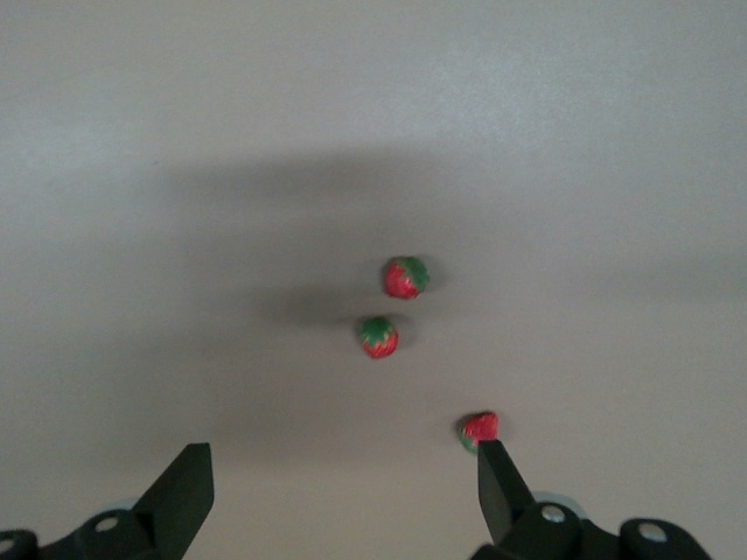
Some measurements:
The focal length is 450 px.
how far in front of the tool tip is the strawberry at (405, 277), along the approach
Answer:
7.4 in.
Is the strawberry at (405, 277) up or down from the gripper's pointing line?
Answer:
Up.
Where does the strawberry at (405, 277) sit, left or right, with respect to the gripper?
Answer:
Right.
